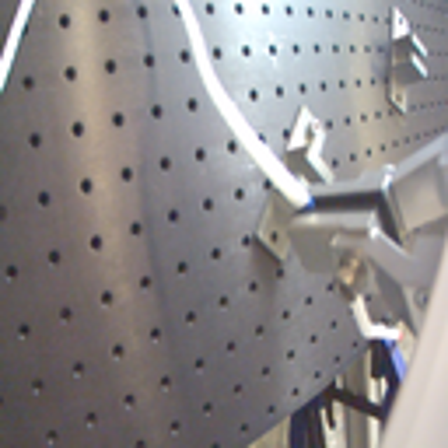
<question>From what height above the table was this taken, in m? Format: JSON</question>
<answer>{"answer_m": 0.206}</answer>
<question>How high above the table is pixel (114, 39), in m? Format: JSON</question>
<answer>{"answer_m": 0.000}</answer>
